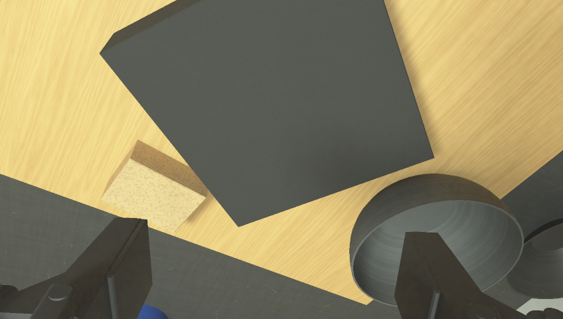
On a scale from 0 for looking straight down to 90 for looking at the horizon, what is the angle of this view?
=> 39°.
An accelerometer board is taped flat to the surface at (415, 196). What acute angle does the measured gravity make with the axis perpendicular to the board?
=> 85°.
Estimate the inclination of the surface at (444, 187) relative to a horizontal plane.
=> 83°.
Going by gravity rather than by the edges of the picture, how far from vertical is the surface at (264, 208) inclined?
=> 90°.
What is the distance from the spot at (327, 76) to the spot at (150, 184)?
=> 16 cm.
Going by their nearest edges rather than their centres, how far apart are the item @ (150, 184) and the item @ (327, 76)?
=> 1 cm.
